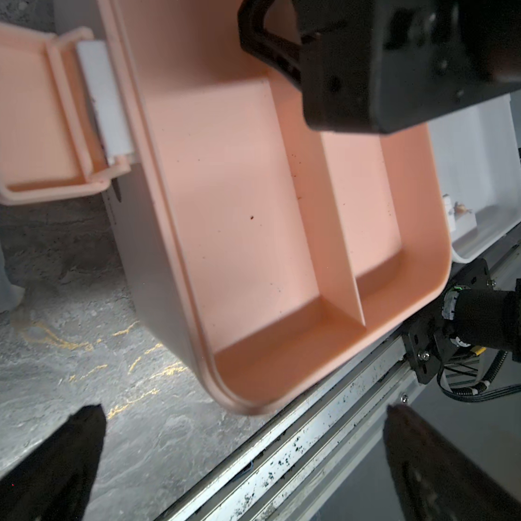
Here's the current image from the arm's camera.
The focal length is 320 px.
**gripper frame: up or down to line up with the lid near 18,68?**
Up.

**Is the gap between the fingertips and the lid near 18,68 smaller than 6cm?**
No.

